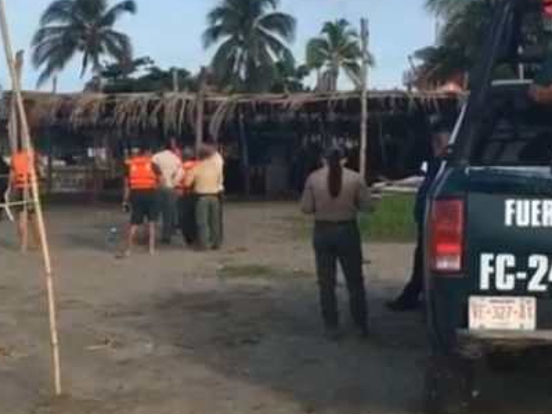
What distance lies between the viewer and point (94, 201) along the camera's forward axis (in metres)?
37.7

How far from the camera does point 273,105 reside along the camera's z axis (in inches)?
1373

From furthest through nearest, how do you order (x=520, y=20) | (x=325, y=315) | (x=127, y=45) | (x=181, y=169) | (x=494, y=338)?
(x=127, y=45) → (x=181, y=169) → (x=325, y=315) → (x=520, y=20) → (x=494, y=338)

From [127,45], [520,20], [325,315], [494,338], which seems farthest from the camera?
[127,45]

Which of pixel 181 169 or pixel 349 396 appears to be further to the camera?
pixel 181 169

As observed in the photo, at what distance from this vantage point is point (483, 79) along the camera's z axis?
8.10 metres

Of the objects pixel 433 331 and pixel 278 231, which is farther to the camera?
pixel 278 231

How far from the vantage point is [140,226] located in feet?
71.7

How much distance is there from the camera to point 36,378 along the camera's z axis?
9.82 meters

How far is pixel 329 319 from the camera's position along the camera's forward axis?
11.8 meters

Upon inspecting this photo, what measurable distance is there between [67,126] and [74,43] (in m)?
34.7

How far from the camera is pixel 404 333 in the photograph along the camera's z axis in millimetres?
11923

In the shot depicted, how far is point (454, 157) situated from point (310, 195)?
12.7 feet

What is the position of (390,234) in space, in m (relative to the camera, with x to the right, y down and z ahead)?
(1.90, 0.46, 22.62)

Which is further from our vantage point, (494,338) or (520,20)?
(520,20)

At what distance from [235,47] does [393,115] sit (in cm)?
2913

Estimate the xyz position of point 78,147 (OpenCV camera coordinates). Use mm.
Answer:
(-6304, -1896, 43854)

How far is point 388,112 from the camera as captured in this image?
34652mm

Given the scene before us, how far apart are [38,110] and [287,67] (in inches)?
1205

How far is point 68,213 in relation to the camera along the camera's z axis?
3230 centimetres

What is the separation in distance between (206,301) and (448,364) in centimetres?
689

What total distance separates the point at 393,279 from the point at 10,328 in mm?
5357

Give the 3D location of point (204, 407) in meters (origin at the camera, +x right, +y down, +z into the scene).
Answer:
(-0.46, 1.27, 8.71)
